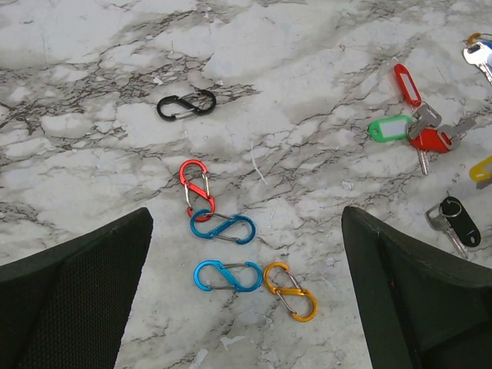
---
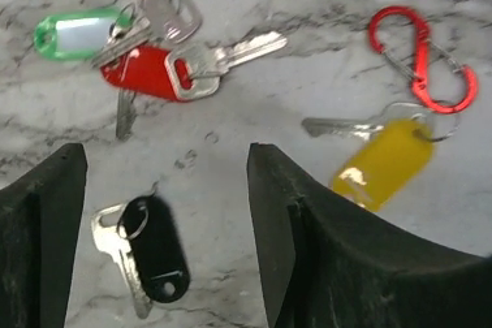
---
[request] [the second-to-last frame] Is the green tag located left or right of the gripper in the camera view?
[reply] Right
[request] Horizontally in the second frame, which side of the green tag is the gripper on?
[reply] Right
